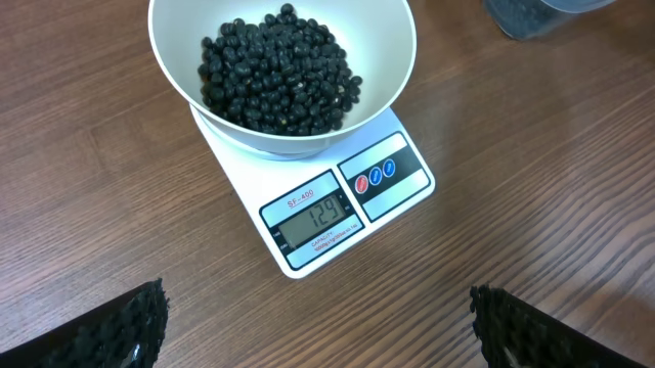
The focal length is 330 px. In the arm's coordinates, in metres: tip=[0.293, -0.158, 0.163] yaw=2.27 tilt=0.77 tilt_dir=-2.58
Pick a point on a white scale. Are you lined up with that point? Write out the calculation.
White scale: pixel (323, 198)
Where the gripper would land if it went straight down: (297, 293)
Offset right in the picture ≈ 0.018 m
Offset up in the picture ≈ 0.073 m
Picture right, in the arm's axes = (cos(yaw), sin(yaw)) = (cos(2.27), sin(2.27)) = (-0.644, 0.765)
Picture up, in the arm's axes = (-sin(yaw), cos(yaw)) = (-0.765, -0.644)
Move = offset right * picture right + offset up * picture up = 0.018 * (-0.644, 0.765) + 0.073 * (-0.765, -0.644) = (-0.067, -0.033) m
Goal = tip + move = (0.293, -0.158) + (-0.067, -0.033) = (0.226, -0.191) m
Distance to move = sqrt((-0.067)^2 + (-0.033)^2) = 0.075 m
Lined up (within 0.02 m)? 0.075 >= 0.02, so no
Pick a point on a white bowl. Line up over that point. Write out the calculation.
White bowl: pixel (369, 24)
Where the gripper would land if it went straight down: (297, 293)
Offset right in the picture ≈ 0.046 m
Offset up in the picture ≈ 0.203 m
Picture right, in the arm's axes = (cos(yaw), sin(yaw)) = (cos(2.27), sin(2.27)) = (-0.644, 0.765)
Picture up, in the arm's axes = (-sin(yaw), cos(yaw)) = (-0.765, -0.644)
Move = offset right * picture right + offset up * picture up = 0.046 * (-0.644, 0.765) + 0.203 * (-0.765, -0.644) = (-0.185, -0.096) m
Goal = tip + move = (0.293, -0.158) + (-0.185, -0.096) = (0.108, -0.254) m
Distance to move = sqrt((-0.185)^2 + (-0.096)^2) = 0.208 m
Lined up to begin with (within 0.02 m)? 0.208 >= 0.02, so no
